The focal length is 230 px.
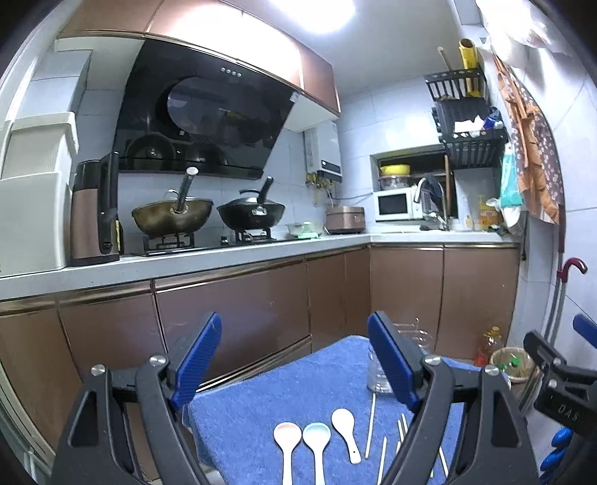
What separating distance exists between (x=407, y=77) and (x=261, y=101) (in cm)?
144.6

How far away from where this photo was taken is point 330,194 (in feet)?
6.457

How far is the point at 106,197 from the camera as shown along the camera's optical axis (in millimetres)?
367

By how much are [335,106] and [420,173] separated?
907mm

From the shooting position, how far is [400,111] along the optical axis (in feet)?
5.000

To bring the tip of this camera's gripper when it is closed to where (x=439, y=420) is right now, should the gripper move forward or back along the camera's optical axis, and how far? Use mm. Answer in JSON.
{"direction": "back", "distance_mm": 86}

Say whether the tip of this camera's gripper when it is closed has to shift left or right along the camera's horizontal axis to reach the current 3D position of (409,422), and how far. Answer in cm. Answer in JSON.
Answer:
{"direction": "right", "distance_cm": 22.6}

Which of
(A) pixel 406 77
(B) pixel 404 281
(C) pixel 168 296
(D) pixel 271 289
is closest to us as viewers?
(C) pixel 168 296

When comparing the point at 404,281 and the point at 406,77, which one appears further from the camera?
the point at 406,77

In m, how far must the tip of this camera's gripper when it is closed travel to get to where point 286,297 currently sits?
0.670

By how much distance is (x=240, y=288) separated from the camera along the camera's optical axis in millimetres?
645

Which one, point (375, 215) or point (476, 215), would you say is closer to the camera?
point (476, 215)

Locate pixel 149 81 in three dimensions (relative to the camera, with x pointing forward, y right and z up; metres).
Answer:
(0.577, -0.580, 0.671)

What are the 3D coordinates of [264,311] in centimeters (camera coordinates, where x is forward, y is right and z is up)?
(71.3, -9.8, -19.5)

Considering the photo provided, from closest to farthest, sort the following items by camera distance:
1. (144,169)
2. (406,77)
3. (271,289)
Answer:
(271,289) → (144,169) → (406,77)

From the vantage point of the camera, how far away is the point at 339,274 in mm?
1054

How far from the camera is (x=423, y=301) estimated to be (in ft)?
3.627

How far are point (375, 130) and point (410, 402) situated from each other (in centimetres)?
208.5

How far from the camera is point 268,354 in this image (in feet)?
2.379

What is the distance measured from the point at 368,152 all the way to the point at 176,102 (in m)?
1.591

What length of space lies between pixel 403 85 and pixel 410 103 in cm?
20.7

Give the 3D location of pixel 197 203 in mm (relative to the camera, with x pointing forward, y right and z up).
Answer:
(712, -327, 159)

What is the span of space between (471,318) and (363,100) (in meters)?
1.955

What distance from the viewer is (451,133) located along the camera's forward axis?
2.834ft

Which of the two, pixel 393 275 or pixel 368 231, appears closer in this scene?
pixel 393 275

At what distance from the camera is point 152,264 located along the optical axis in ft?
1.471

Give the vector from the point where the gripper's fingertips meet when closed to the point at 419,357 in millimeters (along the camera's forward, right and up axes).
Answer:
(-55, 51, -9)
